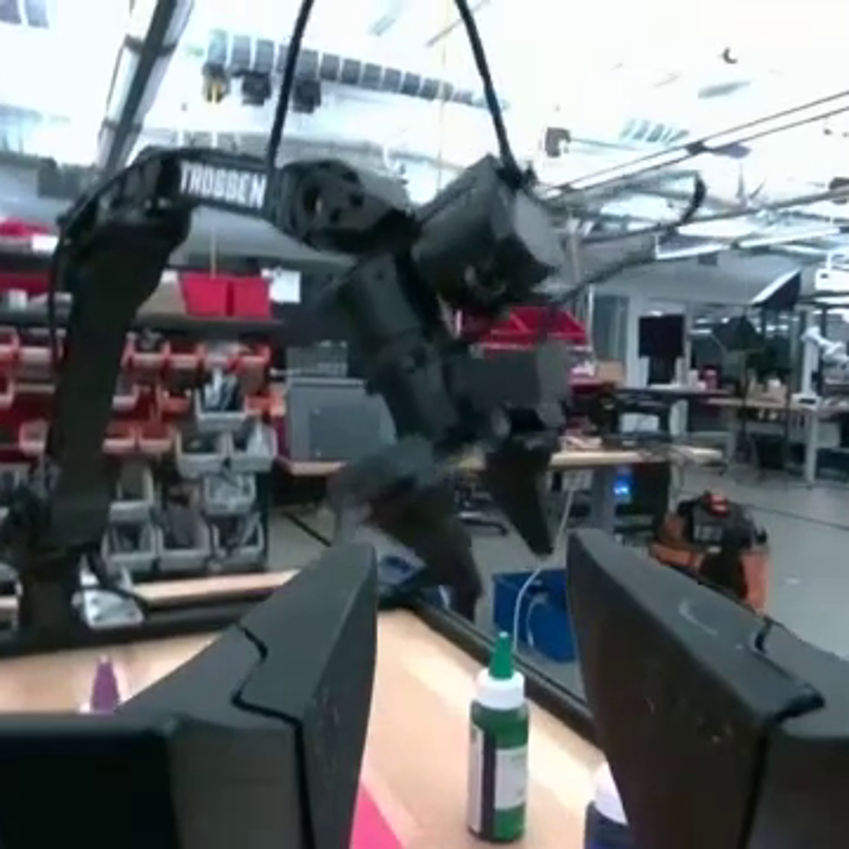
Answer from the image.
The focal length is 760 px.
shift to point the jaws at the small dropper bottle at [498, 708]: right 1.8 inches, down 9.7 inches
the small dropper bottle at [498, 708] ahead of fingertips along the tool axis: 10.0 inches
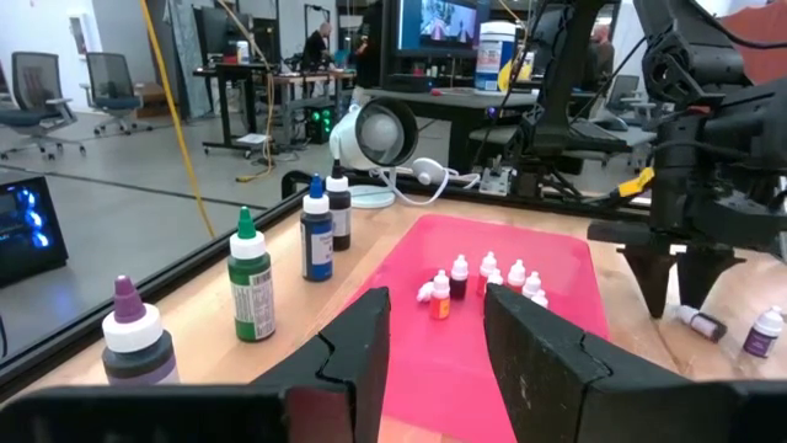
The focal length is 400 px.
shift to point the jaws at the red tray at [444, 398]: right 0.8 inches, down 5.5 inches
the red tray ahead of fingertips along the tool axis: 4.4 inches
